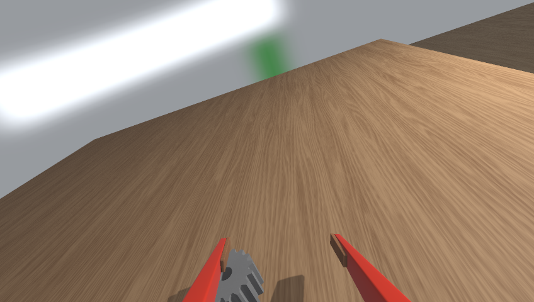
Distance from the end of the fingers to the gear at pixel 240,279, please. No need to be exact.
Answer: about 3 centimeters
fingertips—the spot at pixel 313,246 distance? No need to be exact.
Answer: about 3 centimeters
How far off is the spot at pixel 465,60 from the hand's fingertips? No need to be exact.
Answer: about 39 centimeters
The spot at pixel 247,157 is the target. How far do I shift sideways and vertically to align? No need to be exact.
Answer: 3 centimeters to the left, then 2 centimeters up
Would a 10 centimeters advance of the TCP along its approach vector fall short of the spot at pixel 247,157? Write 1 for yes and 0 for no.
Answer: 1
